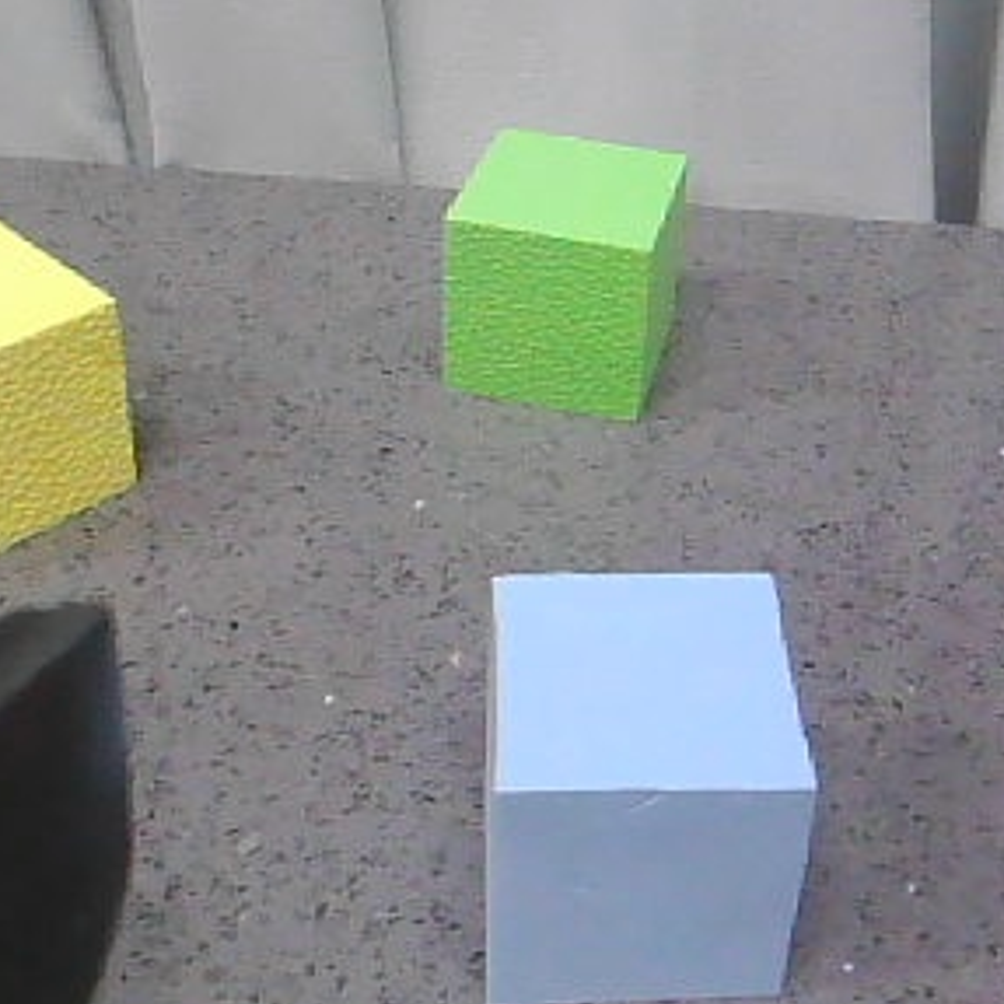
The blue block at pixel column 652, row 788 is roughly 5.9cm across.
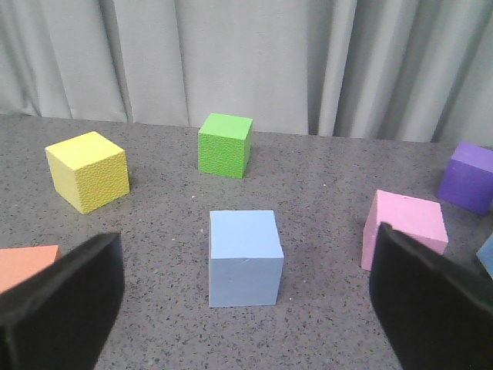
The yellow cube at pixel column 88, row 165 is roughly 8.8cm across.
